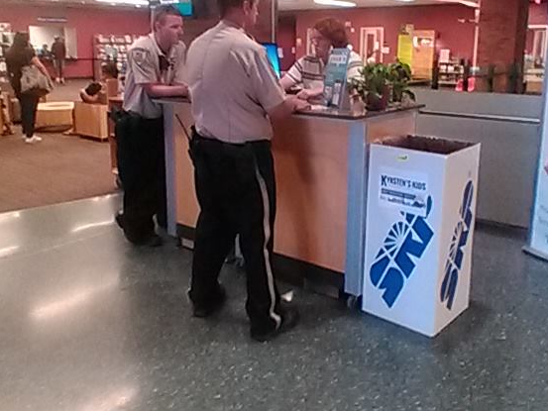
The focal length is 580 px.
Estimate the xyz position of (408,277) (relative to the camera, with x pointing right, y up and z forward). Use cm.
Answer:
(63, -34, 270)

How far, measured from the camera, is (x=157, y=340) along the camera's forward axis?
2.69 meters

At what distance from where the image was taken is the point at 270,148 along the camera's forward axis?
268 cm

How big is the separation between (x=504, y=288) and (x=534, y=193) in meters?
0.80

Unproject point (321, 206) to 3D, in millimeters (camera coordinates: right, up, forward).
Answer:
(251, -4, 3035)

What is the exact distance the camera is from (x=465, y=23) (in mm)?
17363

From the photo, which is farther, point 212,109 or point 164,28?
point 164,28

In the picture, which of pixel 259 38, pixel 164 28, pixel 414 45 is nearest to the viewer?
pixel 164 28

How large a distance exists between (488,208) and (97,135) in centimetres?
582

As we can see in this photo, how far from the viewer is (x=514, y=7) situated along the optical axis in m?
8.36

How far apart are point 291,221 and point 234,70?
1.04m

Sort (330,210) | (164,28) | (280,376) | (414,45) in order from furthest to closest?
(414,45)
(164,28)
(330,210)
(280,376)

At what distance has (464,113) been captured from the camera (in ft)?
14.0

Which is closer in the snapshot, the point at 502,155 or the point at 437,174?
the point at 437,174

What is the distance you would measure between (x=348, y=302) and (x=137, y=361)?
3.54 ft

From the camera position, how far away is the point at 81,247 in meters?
3.90

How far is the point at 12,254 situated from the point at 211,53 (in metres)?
2.12

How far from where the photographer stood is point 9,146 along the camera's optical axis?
7792mm

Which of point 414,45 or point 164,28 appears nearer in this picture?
point 164,28

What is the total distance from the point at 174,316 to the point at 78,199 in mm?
2668

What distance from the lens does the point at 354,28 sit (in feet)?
64.0

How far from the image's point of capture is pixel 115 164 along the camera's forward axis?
18.7ft

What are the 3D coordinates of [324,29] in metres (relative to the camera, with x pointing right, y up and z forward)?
(0.33, 1.15, 3.68)
